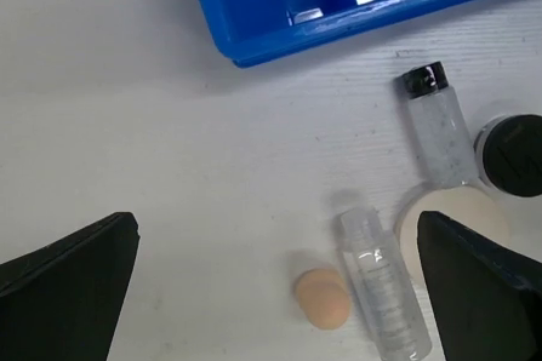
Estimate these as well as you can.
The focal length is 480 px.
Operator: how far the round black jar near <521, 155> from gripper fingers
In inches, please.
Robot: 10.5
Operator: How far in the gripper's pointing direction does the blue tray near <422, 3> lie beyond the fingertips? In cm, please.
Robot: 16.9
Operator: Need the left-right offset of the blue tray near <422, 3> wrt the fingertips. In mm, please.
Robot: right: 83
